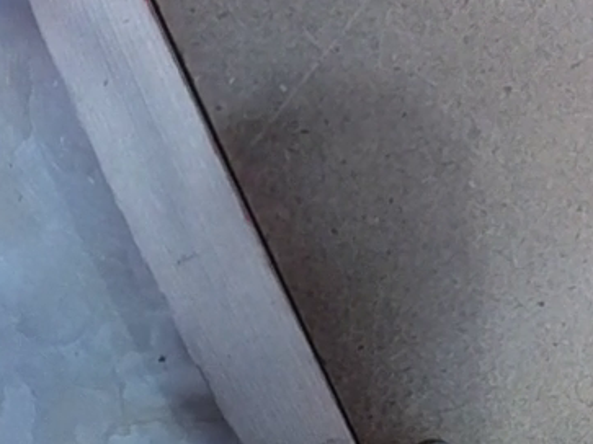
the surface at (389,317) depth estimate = 91 mm
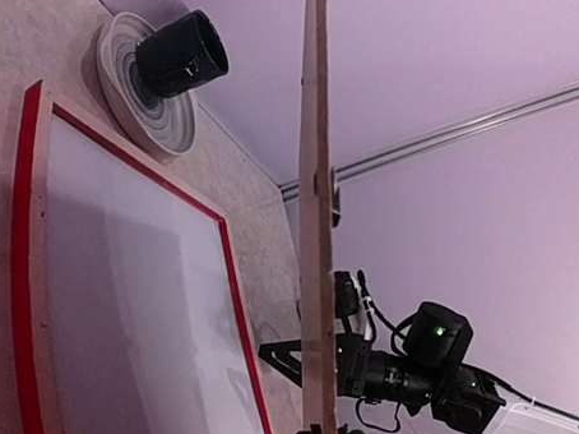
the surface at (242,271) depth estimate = 632 mm
